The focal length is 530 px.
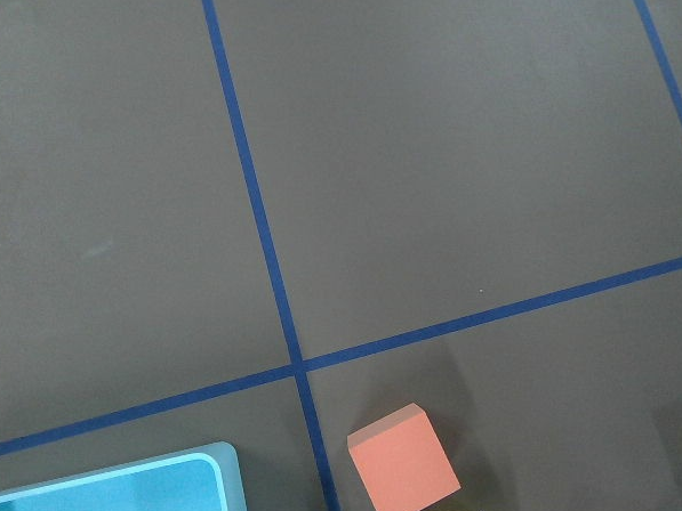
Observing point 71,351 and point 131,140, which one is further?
point 131,140

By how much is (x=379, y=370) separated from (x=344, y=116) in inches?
9.06

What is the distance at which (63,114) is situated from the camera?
48.4 cm

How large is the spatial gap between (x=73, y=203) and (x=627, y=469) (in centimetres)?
52.9

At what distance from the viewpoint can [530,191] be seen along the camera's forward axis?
0.48 metres

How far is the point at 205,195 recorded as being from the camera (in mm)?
474

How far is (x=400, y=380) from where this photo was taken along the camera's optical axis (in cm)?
44.9

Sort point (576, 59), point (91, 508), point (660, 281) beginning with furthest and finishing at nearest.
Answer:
point (576, 59), point (660, 281), point (91, 508)

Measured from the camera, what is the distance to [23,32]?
49.6 cm

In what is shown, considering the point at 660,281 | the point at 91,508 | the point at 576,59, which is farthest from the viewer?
the point at 576,59

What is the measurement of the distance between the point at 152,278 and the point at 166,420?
0.394 ft

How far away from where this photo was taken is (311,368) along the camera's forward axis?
0.45 meters

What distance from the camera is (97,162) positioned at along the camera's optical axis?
18.78 inches

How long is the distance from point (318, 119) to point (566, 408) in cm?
33.5

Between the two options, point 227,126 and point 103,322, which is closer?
point 103,322

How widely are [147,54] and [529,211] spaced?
1.239ft

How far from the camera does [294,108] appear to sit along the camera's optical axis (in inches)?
19.22

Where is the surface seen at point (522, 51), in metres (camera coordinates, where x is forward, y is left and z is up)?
(0.500, -0.171, 0.192)

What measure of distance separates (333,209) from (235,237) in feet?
0.29

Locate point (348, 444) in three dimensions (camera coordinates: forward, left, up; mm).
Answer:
(404, -6, -145)

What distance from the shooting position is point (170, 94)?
488 millimetres

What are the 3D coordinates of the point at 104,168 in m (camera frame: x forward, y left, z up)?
(0.476, 0.210, 0.078)
